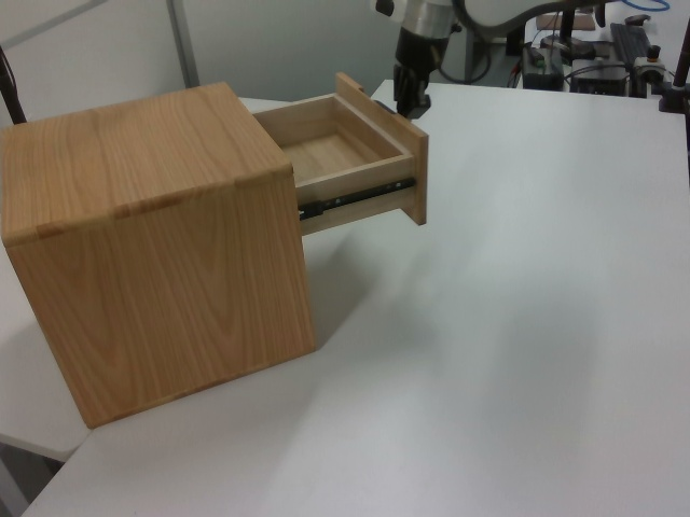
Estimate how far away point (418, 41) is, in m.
0.963
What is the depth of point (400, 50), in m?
0.993
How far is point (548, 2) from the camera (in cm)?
80.0
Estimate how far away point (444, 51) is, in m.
0.987
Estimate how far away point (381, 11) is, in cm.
97.5
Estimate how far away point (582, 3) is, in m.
0.795
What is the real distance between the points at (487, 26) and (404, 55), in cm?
18.2
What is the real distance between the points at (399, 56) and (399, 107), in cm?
9.8
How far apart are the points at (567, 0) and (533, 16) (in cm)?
4.4
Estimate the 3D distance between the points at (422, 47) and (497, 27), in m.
0.160
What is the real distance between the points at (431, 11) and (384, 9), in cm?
8.2
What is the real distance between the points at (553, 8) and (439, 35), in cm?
18.8
